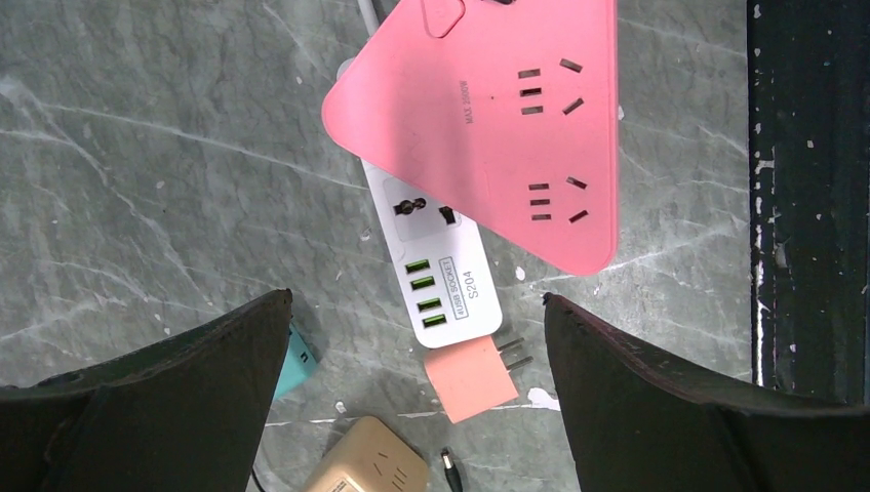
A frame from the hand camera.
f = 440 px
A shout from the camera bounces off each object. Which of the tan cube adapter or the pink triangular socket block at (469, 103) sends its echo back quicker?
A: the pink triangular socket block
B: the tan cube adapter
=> A
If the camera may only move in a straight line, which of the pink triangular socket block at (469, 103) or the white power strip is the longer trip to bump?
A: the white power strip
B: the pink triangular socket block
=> A
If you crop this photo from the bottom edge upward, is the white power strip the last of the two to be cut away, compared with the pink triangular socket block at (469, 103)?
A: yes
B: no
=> B
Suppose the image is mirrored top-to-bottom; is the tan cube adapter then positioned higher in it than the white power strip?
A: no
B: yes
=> B
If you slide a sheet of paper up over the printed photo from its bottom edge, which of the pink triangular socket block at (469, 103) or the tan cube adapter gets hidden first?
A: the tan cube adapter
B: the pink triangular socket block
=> A
